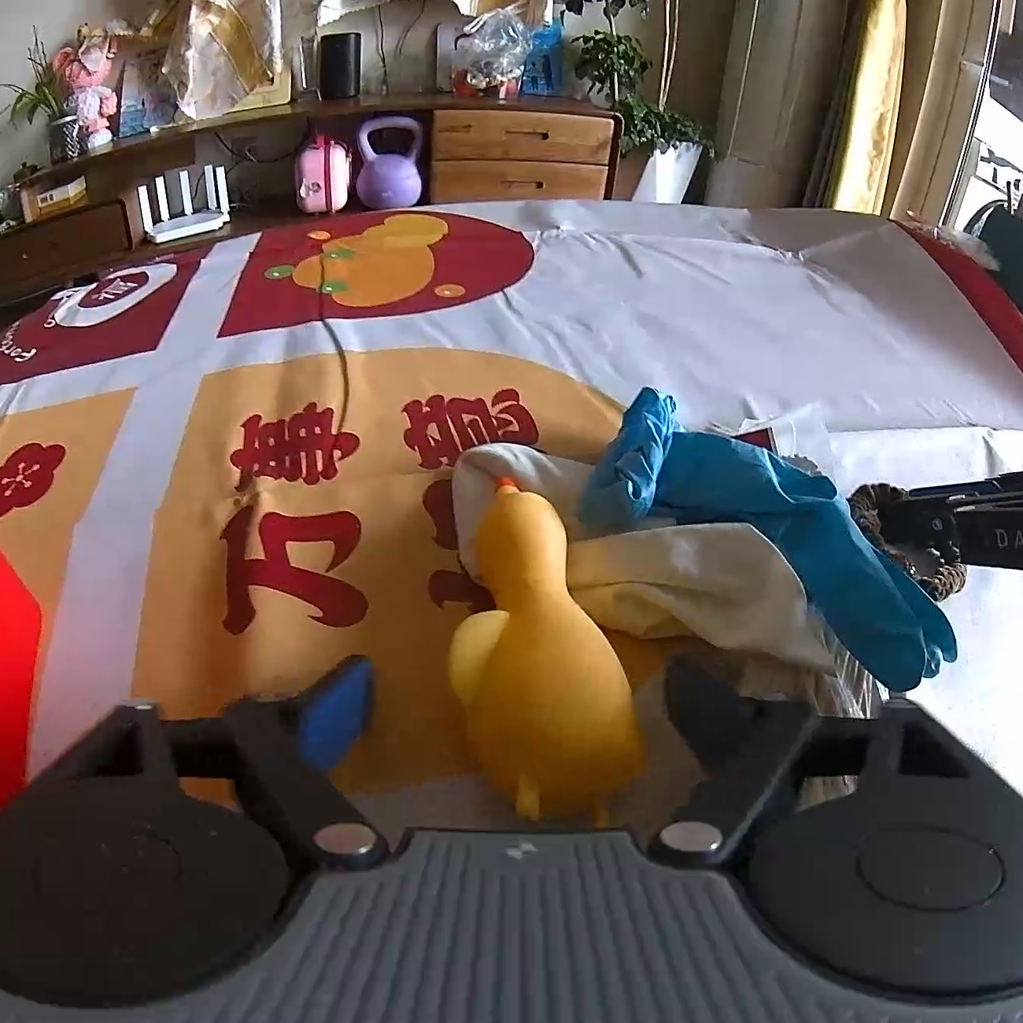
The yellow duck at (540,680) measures 4.1 centimeters across.
